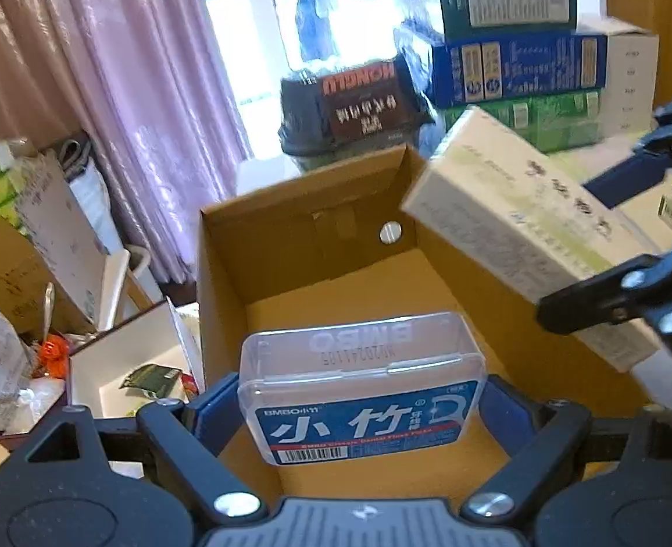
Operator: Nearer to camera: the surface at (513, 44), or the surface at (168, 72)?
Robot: The surface at (513, 44)
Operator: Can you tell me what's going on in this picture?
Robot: A gripper holds a clear plastic case with a blue label over an open cardboard box, while another gripper at the right holds a pale carton, in a cluttered room with a shiny curtain.
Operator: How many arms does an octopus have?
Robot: An octopus has eight arms.
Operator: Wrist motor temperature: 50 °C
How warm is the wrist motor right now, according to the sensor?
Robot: The wrist motor is at 50 °C.
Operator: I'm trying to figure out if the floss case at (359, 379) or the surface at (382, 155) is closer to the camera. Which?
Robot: The floss case at (359, 379)
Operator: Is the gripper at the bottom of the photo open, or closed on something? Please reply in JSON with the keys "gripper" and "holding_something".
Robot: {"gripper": "closed", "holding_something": true}
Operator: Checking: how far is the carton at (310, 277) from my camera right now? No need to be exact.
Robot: 463 mm
